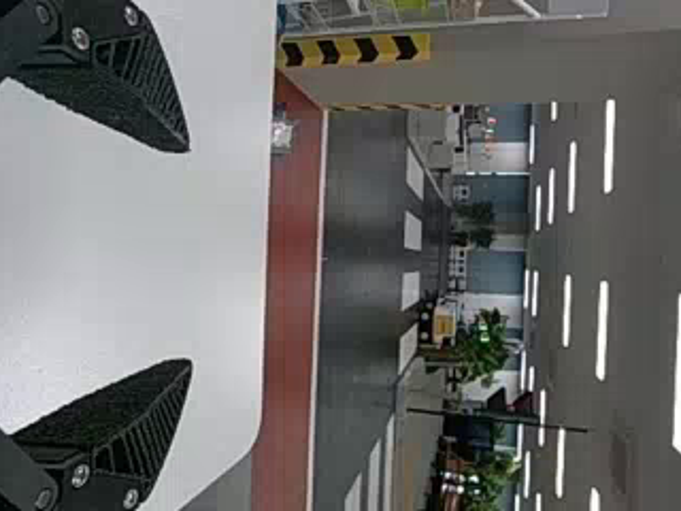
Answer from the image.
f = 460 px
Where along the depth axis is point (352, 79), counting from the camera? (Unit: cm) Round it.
252
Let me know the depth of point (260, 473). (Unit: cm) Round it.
252
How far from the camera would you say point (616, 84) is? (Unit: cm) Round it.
231
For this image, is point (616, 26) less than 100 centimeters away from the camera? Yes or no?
no
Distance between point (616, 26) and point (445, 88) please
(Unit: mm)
893
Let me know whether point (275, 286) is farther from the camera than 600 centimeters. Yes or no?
no
